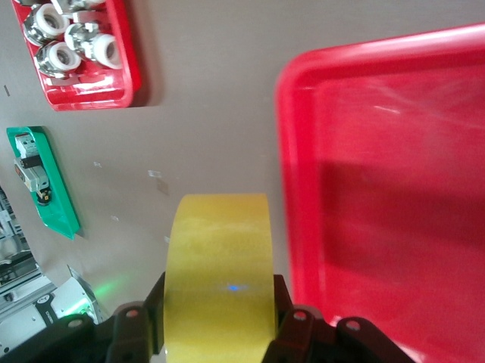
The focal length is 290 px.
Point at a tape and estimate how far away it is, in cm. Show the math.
Pixel: (220, 290)
Edges: (166, 278), (272, 278)
Apparent size = 272 − 166 = 106 px
Real size ≈ 4.7 cm
Depth = focal length × real size / apparent size = 290 × 4.7 / 106 = 12.9 cm
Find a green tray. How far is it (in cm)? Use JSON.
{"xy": [63, 226], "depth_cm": 89.5}
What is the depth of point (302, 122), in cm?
26.3
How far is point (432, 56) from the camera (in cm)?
18.5
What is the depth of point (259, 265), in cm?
12.7
